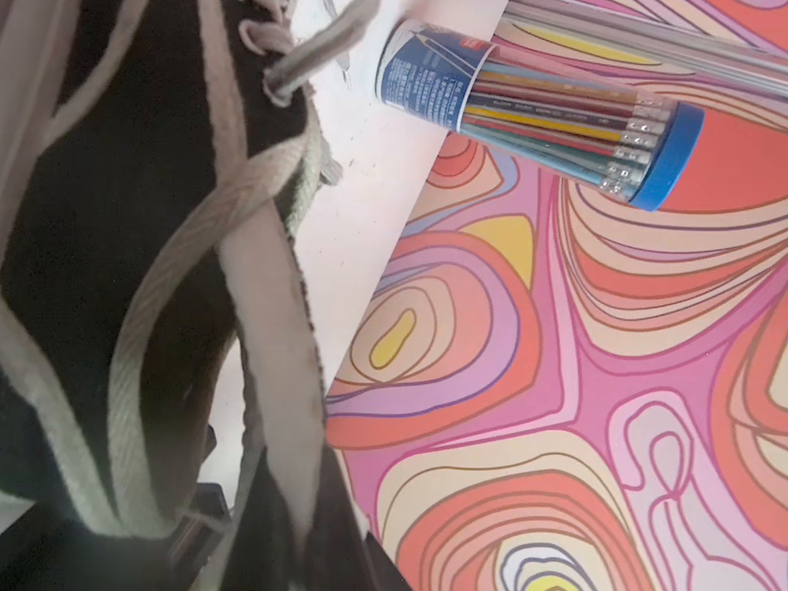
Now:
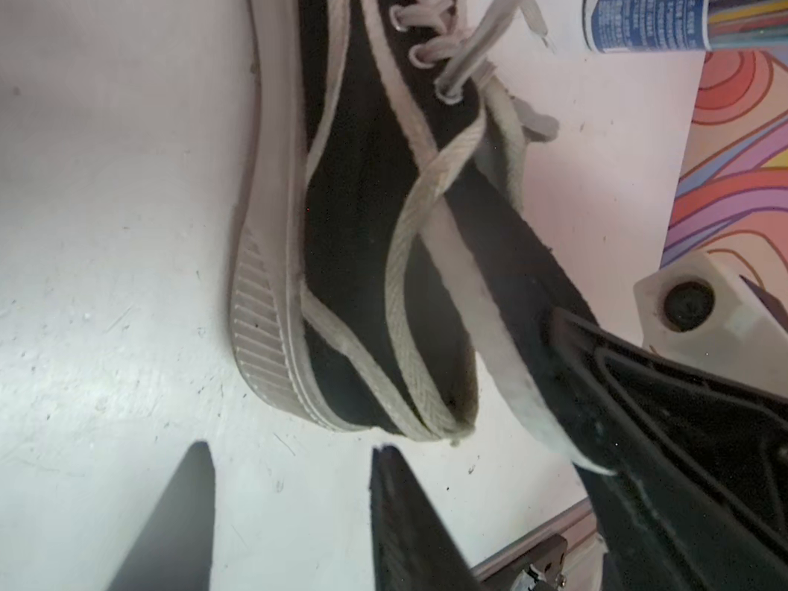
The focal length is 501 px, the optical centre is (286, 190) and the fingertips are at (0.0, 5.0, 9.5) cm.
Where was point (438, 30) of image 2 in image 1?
[276, 17]
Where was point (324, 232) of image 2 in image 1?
[51, 222]
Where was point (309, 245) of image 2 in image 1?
[19, 234]
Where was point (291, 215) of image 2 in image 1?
[3, 185]
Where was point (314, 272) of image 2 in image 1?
[18, 274]
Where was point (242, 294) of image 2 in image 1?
out of view
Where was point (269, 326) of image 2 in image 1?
out of view
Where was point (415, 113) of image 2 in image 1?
[233, 98]
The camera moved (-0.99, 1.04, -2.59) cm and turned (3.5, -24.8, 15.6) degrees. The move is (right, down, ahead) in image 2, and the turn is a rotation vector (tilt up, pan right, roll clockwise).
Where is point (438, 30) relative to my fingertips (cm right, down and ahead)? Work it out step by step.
Same point in image 1: (276, 17)
Lens distortion: small, but non-square pixels can throw off triangulation
Depth by eye ≈ 15.1 cm
Right of the camera ≈ 4.6 cm
Down from the camera ≈ -4.5 cm
Offset = (right, down, depth) − fingertips = (4.6, -4.5, 15.1) − (0.0, 5.0, 9.5) = (4.6, -9.5, 5.6) cm
Is that point where the fingertips would close? no
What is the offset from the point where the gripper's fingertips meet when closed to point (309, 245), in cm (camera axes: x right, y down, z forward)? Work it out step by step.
Same point in image 1: (19, 234)
Lens distortion: small
Without the rotation = (19, 234) rotated by (-3.5, 24.8, -15.6) degrees = (277, 294)
Parallax in y = 294 − 245 = 49 px
Pixels from centre = 294 − 190 = 104 px
Depth = (focal length × move down − pixels from centre × move ahead) ÷ parallax = (501 × 1.04 − 104 × (-2.59)) ÷ 49 = (521.04 − (-269.36)) ÷ 49 = 790.4 ÷ 49 = 16.1 cm
Right of the camera = (x − centre x) × depth ÷ focal length = (309 − 286) × 16.1 ÷ 501 = 0.7 cm
Down from the camera = (y − centre y) × depth ÷ focal length = (245 − 190) × 16.1 ÷ 501 = 1.8 cm
Offset = (right, down, depth) − fingertips = (0.7, 1.8, 16.1) − (0.0, 5.0, 9.5) = (0.7, -3.2, 6.6) cm
Is that point where the fingertips would close? no
